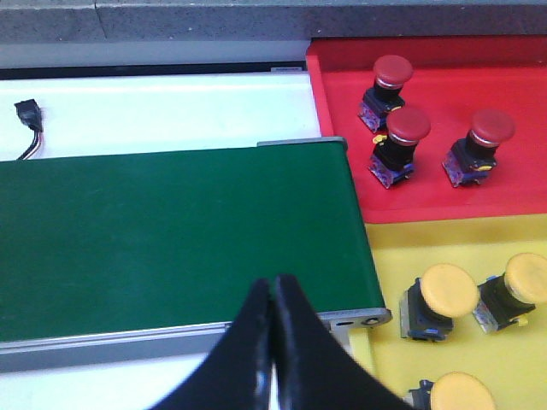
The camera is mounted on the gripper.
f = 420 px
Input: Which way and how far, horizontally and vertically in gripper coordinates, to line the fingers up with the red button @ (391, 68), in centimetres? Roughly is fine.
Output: right by 11 cm / up by 4 cm
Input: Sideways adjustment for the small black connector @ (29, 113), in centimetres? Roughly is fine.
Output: left by 26 cm
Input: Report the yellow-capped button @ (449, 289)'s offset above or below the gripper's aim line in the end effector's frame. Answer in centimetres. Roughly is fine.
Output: down by 9 cm
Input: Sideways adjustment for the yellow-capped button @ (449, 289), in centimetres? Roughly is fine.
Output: right by 12 cm
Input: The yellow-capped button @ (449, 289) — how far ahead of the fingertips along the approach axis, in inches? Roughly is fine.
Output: 6 in
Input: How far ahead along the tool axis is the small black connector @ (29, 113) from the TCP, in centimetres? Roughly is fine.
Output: 35 cm
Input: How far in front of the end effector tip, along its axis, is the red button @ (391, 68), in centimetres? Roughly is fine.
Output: 33 cm
